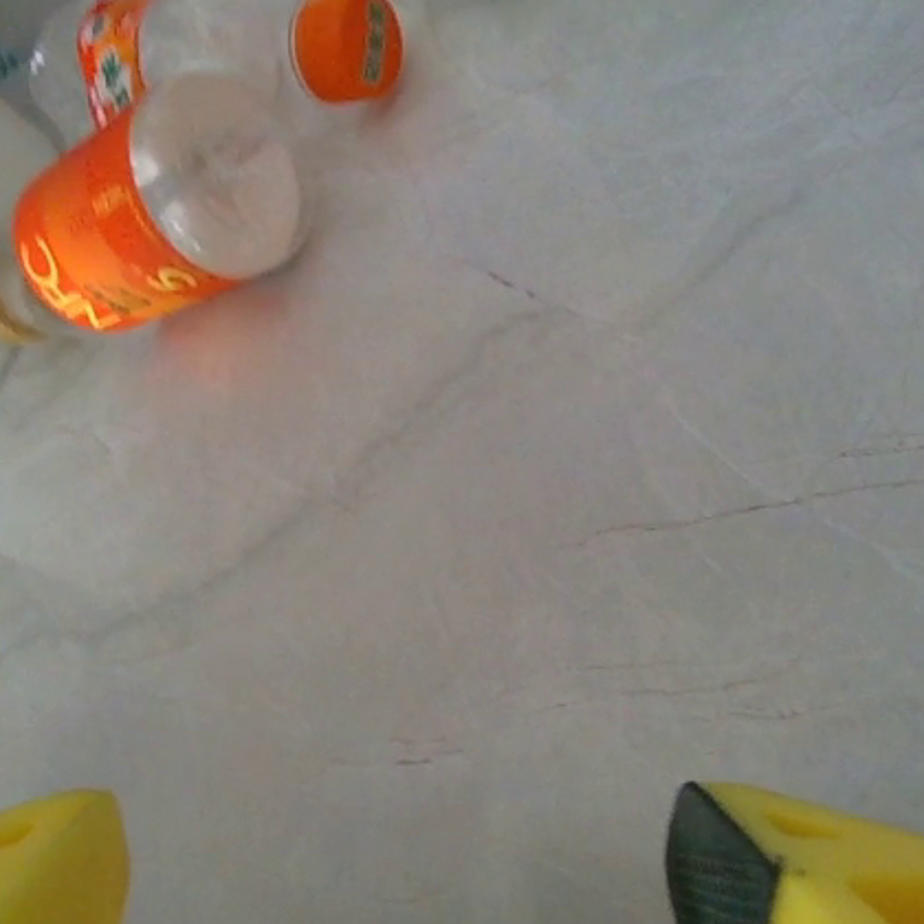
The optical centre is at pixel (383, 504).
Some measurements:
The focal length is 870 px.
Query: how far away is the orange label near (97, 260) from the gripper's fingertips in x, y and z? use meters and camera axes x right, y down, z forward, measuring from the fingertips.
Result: [-0.086, -0.107, 0.161]
